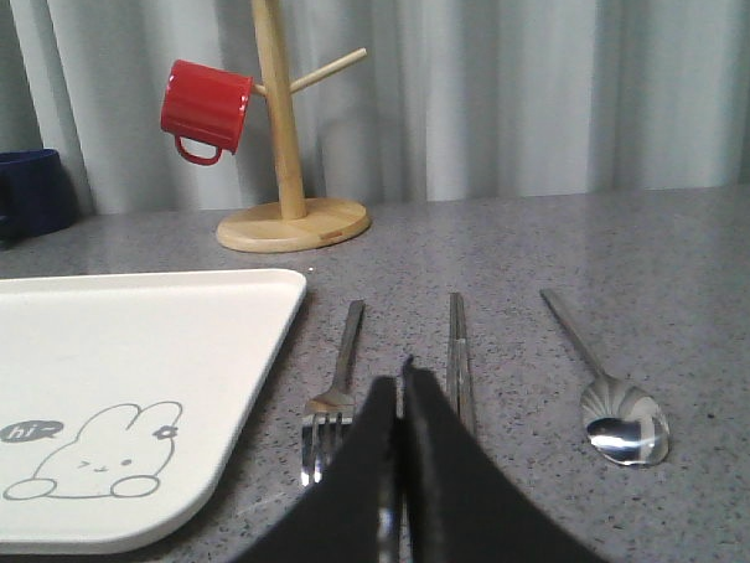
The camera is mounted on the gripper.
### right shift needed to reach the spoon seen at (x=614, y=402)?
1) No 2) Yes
2

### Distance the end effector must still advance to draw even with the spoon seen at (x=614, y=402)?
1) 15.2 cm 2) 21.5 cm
1

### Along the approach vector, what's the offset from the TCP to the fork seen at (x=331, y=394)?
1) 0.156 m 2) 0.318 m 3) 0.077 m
1

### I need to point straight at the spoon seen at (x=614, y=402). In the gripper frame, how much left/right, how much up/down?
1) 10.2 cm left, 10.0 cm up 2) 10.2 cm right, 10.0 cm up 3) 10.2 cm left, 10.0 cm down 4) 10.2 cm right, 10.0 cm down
4

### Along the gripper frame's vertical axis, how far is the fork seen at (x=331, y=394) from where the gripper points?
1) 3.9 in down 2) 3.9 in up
1

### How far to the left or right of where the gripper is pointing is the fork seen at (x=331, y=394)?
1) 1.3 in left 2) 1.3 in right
1

